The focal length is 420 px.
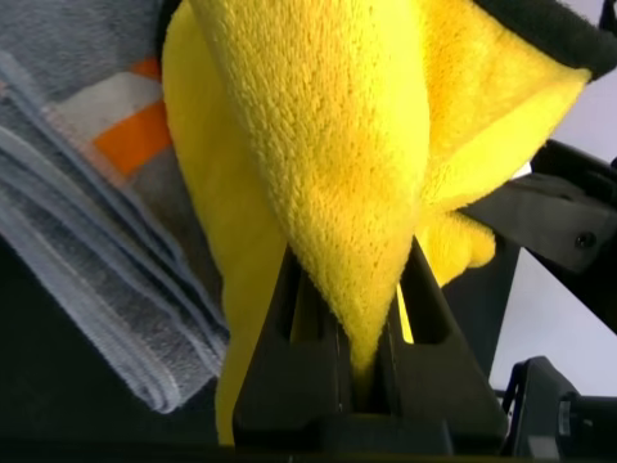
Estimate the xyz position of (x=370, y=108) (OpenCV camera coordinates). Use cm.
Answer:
(1.1, -2.2, 7.5)

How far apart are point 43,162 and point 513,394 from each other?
0.492m

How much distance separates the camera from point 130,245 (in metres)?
0.141

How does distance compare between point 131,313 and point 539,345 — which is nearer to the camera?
point 131,313

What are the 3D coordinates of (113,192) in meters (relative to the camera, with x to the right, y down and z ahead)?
(-0.062, -0.013, 0.132)

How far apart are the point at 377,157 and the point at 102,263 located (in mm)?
110

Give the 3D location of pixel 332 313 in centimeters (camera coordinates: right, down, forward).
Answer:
(0.5, 1.6, 8.2)

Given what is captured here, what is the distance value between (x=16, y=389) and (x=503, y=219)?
0.184 meters

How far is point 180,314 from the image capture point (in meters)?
0.158

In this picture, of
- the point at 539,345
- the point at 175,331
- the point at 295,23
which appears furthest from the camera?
the point at 539,345

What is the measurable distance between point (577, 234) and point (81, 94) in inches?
7.25

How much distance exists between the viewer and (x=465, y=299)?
399mm

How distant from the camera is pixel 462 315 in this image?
38.9 cm

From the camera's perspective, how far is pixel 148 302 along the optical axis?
15.1 cm

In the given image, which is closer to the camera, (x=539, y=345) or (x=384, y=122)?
(x=384, y=122)

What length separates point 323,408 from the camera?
0.067m

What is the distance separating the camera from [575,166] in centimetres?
19.1

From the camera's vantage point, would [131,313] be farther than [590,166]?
No

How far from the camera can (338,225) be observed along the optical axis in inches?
3.05

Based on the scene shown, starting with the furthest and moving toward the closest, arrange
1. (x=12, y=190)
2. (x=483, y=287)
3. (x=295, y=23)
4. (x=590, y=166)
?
(x=483, y=287) → (x=590, y=166) → (x=12, y=190) → (x=295, y=23)

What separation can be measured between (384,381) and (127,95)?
12.5 centimetres

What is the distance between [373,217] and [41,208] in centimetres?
11.4

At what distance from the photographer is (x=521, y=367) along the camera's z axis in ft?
1.563
